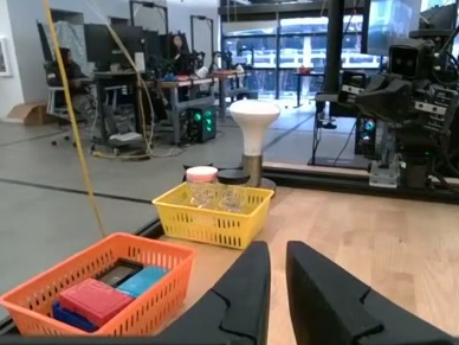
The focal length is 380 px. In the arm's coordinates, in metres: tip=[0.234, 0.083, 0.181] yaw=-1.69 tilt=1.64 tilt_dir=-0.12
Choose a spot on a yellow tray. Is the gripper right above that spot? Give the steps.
Yellow tray: at (211, 211)
Where the gripper would land: below the picture
Gap right in the picture: about -0.051 m
Gap up in the picture: about 0.390 m
Picture right, in the arm's axes = (cos(yaw), sin(yaw)) = (cos(-1.69), sin(-1.69)) = (-0.119, -0.993)
Picture up, in the arm's axes = (-sin(yaw), cos(yaw)) = (0.993, -0.119)
Move = gap right * picture right + gap up * picture up = -0.051 * (-0.119, -0.993) + 0.390 * (0.993, -0.119) = (0.393, 0.004) m
New position = tip + move = (0.234, 0.083) + (0.393, 0.004) = (0.627, 0.087) m
Distance to move = sqrt(0.393^2 + 0.004^2) = 0.393 m
Lined up (within 0.02 m)? 0.393 >= 0.02, so no
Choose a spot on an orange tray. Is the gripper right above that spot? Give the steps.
Orange tray: at (98, 283)
Where the gripper would land: below the picture
Gap right in the picture: about -0.144 m
Gap up in the picture: about 0.217 m
Picture right, in the arm's axes = (cos(yaw), sin(yaw)) = (cos(-1.69), sin(-1.69)) = (-0.119, -0.993)
Picture up, in the arm's axes = (-sin(yaw), cos(yaw)) = (0.993, -0.119)
Move = gap right * picture right + gap up * picture up = -0.144 * (-0.119, -0.993) + 0.217 * (0.993, -0.119) = (0.233, 0.117) m
New position = tip + move = (0.234, 0.083) + (0.233, 0.117) = (0.467, 0.200) m
Distance to move = sqrt(0.233^2 + 0.117^2) = 0.261 m
Lined up (within 0.02 m)? 0.261 >= 0.02, so no
